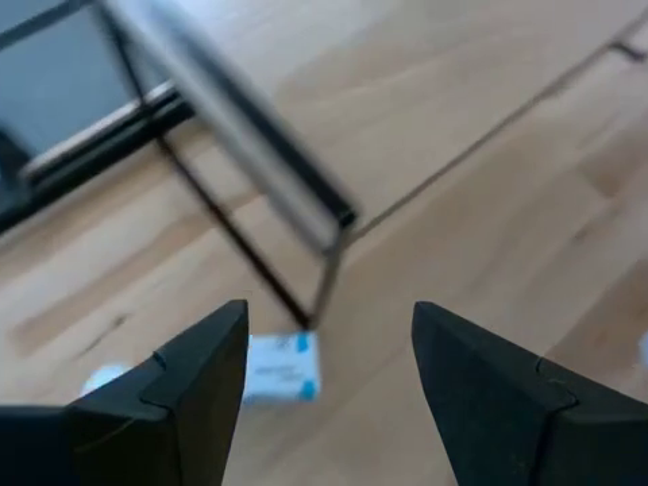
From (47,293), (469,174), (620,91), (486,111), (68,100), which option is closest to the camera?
(486,111)

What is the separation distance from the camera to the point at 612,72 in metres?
0.417

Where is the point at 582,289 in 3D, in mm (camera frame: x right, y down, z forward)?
(190, 34, 332)

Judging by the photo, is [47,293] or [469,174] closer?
[47,293]

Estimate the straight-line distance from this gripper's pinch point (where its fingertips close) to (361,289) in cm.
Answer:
21.1

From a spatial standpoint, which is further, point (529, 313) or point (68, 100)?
point (68, 100)

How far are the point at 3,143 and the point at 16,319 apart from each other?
0.432 ft

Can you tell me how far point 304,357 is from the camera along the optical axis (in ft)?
0.813

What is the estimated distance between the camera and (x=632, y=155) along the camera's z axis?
0.382 meters

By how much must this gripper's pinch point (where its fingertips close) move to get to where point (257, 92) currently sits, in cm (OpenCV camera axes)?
(-3.4, -8.9, 8.8)

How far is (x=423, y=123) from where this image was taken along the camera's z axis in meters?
0.197

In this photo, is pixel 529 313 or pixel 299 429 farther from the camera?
pixel 529 313

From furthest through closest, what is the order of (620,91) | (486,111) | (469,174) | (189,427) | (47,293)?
(620,91)
(469,174)
(47,293)
(486,111)
(189,427)

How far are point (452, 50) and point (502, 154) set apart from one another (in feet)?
0.597

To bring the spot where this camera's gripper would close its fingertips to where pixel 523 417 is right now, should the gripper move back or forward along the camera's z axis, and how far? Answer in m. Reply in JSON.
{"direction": "back", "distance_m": 0.044}

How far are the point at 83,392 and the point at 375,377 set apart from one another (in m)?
0.195

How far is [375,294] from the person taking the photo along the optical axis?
1.045 ft

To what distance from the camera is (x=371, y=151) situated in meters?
0.190

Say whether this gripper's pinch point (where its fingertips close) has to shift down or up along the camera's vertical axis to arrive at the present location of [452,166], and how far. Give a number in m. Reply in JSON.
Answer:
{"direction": "up", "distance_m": 0.053}

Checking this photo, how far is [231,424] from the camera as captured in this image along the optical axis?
8.8cm

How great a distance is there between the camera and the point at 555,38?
22.1 cm

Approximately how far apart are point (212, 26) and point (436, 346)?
191 millimetres

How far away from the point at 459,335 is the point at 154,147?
1.071ft

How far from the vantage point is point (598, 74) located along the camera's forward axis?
414mm

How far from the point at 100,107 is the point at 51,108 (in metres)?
0.159

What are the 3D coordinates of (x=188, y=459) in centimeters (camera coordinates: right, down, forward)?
(-2.0, 3.2, 6.2)

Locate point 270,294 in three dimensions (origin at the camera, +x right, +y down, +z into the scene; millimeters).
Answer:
(-39, 37, 312)
